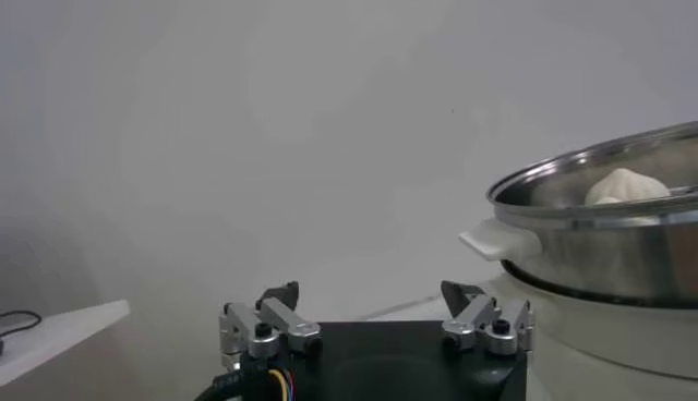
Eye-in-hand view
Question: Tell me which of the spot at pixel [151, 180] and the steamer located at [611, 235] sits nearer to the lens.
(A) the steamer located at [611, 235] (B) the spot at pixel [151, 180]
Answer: (A) the steamer located at [611, 235]

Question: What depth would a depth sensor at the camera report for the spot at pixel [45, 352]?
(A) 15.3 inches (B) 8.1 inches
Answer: (A) 15.3 inches

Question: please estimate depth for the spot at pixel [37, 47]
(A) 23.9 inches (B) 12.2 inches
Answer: (A) 23.9 inches

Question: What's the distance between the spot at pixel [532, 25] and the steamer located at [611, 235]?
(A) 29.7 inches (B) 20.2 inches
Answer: (B) 20.2 inches

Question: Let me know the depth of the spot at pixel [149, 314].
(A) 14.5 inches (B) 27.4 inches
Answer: (B) 27.4 inches

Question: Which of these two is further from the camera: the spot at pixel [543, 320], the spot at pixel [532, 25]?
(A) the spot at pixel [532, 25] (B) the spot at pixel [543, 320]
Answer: (A) the spot at pixel [532, 25]

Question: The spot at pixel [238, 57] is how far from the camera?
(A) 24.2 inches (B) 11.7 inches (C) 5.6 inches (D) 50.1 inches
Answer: (A) 24.2 inches

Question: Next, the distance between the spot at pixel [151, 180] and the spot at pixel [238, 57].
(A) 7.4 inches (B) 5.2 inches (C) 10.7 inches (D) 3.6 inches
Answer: (C) 10.7 inches

